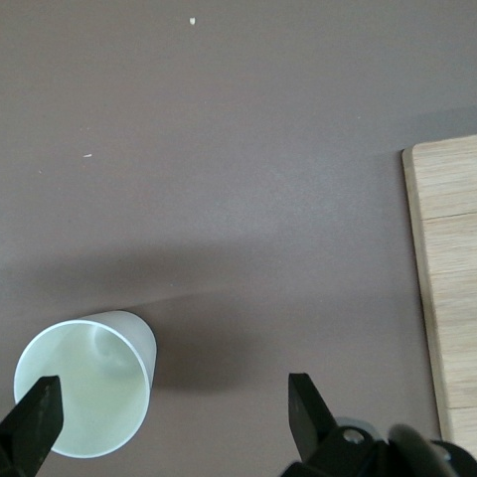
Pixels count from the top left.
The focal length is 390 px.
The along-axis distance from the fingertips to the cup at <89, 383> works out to 97 mm.
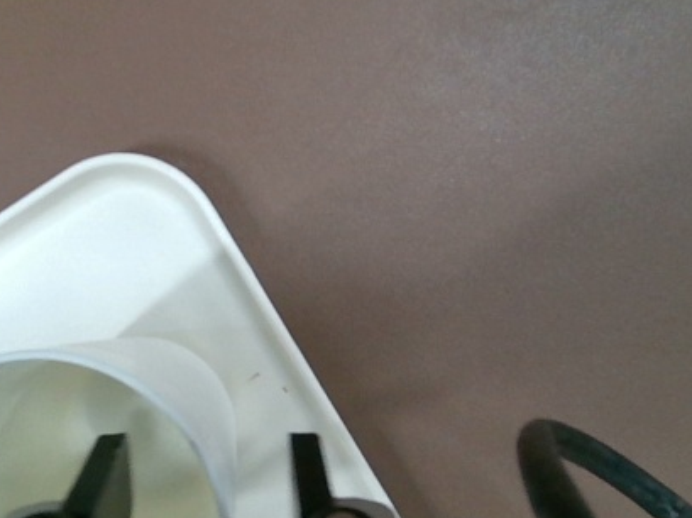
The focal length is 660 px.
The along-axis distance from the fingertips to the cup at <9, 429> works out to 20 mm.
